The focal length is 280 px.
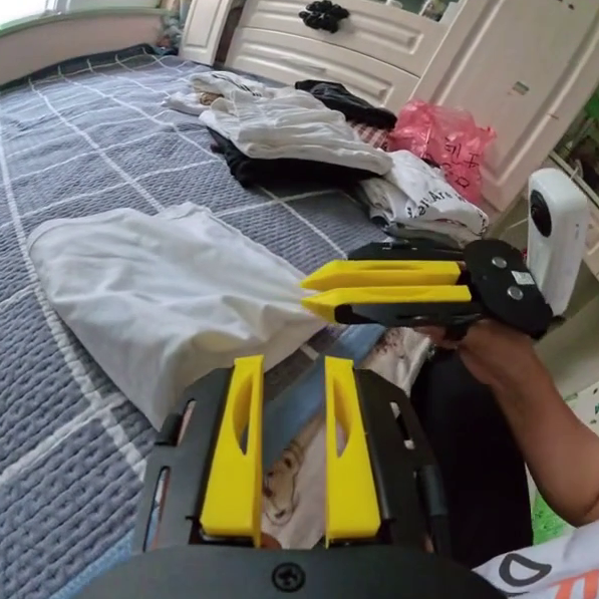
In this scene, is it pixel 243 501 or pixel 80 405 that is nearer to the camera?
pixel 243 501

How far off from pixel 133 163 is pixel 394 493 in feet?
1.683

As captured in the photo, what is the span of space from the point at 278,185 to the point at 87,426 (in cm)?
42.7

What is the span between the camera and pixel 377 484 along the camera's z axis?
0.063 metres

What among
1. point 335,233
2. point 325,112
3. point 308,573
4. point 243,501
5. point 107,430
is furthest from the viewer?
point 325,112

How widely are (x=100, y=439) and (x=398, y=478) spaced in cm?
17.6

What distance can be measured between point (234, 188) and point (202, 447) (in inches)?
15.85

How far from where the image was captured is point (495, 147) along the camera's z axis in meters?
0.655

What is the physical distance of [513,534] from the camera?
17.2 cm

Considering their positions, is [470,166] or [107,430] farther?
[470,166]

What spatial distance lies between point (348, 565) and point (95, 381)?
198 mm

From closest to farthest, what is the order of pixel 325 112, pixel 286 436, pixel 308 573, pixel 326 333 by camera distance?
pixel 308 573, pixel 286 436, pixel 326 333, pixel 325 112

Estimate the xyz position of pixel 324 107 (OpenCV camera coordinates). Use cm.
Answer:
(5.8, -44.8, 58.4)

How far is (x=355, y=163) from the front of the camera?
1.537ft

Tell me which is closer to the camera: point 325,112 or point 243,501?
point 243,501

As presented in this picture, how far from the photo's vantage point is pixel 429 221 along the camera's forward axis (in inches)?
18.62

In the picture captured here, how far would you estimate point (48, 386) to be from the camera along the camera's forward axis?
0.473ft

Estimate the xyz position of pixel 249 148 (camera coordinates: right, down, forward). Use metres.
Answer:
(-0.072, -0.226, 0.392)

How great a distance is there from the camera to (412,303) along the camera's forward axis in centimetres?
16.2

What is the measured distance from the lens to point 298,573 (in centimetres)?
3.7

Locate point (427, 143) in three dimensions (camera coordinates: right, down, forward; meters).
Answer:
(0.330, -0.422, 0.654)

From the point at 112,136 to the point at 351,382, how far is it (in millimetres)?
615

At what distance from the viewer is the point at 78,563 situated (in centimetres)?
7.8
